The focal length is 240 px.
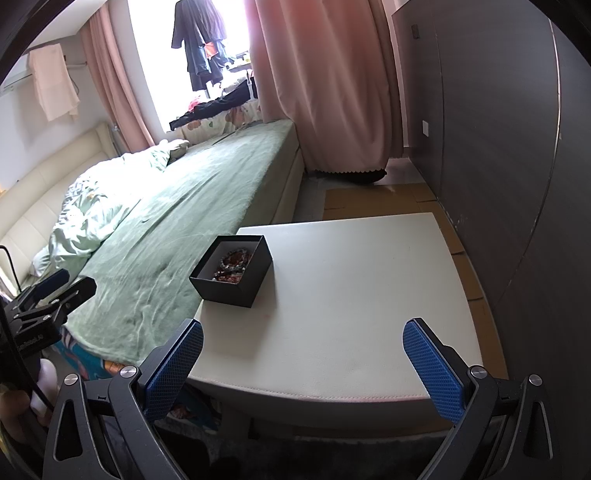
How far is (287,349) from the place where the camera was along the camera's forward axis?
29.5 cm

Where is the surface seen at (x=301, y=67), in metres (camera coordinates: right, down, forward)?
(0.030, -1.067, 1.196)

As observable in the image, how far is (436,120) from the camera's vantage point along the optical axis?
0.970 metres

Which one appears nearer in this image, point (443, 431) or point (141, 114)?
point (443, 431)

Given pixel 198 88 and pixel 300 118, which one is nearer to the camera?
pixel 300 118

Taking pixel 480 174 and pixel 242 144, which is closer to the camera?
pixel 480 174

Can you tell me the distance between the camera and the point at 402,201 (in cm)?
124.2

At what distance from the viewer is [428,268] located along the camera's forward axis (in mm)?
338

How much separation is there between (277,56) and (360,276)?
1.520m

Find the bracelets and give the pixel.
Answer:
(234, 265)

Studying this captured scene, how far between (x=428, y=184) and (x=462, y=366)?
4.965 ft

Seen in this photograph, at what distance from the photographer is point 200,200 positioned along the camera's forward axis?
2.544ft

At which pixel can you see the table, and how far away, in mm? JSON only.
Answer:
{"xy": [356, 277], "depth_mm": 368}

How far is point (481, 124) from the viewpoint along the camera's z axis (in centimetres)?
57.1

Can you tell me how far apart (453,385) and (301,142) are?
1.652m

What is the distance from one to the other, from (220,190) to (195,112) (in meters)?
1.424

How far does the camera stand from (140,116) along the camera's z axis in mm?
1648

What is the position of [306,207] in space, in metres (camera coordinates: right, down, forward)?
(0.064, -0.195, 1.417)

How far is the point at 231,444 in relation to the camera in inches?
19.41
